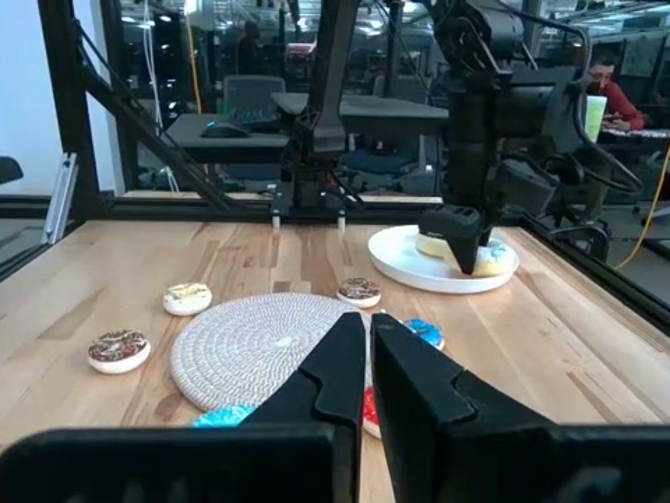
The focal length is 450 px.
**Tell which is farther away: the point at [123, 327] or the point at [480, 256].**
The point at [480, 256]

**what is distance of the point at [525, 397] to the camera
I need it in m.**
0.368 m

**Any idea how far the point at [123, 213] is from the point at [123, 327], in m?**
0.360 m

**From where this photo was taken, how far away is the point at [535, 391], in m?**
0.374 m

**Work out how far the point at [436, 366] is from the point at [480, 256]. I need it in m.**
0.493 m

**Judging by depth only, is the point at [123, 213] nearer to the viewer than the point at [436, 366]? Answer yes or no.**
No

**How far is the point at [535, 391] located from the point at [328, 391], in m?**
0.362 m

